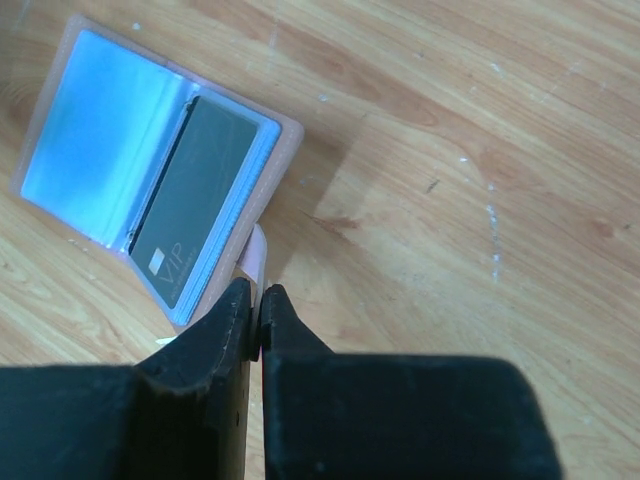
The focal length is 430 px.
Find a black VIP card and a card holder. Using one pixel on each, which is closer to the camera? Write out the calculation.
Black VIP card: at (216, 135), depth ~ 18.1 cm
Card holder: at (157, 155), depth ~ 20.8 cm
Comparison: 18.1 < 20.8
Closer to the camera: black VIP card
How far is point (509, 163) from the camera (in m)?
0.185
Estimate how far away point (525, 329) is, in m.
0.190
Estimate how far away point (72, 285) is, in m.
0.243
